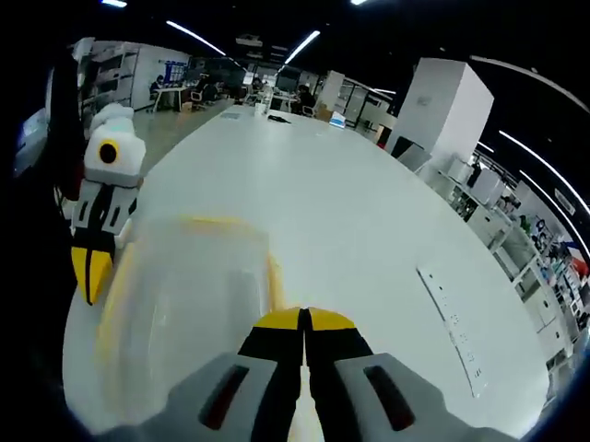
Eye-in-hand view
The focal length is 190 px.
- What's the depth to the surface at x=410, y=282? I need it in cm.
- Around 31 centimetres.
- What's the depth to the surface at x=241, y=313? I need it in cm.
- Around 19 centimetres.
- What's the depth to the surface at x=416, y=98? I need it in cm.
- Around 240 centimetres.
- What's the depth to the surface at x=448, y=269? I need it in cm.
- Around 37 centimetres.
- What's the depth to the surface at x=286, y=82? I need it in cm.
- Around 516 centimetres.
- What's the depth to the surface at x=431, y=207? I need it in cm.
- Around 68 centimetres.
